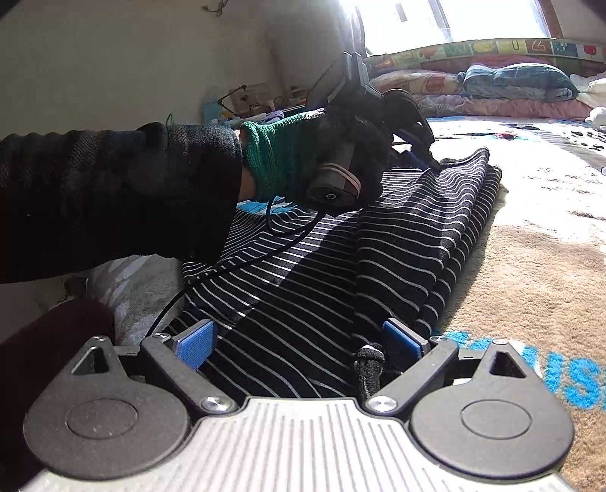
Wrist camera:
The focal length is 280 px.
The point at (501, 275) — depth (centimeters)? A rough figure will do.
17 cm
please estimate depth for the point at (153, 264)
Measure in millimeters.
407 mm
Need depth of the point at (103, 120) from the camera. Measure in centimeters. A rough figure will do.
128 cm
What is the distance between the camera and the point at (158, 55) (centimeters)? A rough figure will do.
141 cm
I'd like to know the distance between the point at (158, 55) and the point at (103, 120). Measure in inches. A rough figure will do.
24 in
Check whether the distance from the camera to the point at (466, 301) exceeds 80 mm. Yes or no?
yes
